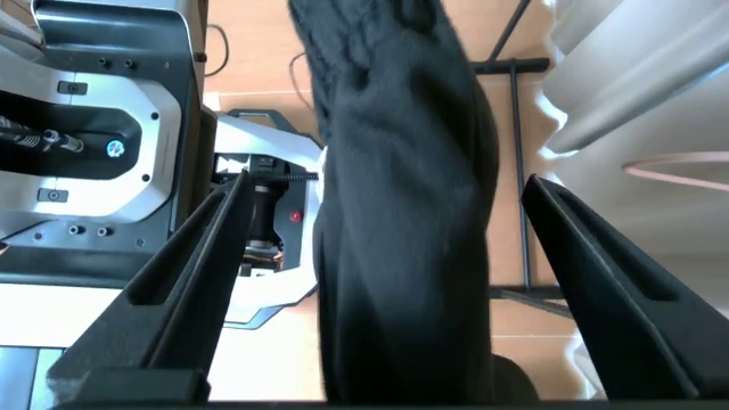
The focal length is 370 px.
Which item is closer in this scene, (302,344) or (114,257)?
(114,257)

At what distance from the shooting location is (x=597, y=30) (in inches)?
36.78

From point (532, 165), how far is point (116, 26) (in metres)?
1.171

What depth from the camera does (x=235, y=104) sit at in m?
1.309

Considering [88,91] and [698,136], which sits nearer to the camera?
[88,91]

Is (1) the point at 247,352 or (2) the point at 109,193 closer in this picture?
(2) the point at 109,193

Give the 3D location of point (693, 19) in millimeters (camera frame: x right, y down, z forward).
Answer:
(637, -361, 700)

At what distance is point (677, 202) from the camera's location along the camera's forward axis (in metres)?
0.713

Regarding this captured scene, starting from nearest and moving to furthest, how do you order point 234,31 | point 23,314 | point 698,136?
point 23,314
point 698,136
point 234,31

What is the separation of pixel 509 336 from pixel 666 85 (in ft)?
2.604

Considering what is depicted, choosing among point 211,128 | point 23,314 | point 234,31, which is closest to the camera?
point 23,314

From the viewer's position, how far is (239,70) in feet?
4.342

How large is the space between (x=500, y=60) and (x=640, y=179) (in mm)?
599

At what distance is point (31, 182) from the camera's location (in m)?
0.360

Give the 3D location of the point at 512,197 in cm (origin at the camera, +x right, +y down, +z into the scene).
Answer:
(49.1, -3.1, 121.0)

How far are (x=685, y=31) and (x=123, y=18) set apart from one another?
96.7 cm

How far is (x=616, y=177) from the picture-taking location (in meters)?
0.982

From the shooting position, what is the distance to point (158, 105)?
1.265 ft

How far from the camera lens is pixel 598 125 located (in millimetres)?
979

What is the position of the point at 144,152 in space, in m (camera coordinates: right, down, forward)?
(-0.225, -0.057, 0.377)

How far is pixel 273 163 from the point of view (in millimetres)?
1050

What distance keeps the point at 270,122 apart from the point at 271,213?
10.79 inches

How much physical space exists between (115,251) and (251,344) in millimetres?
977
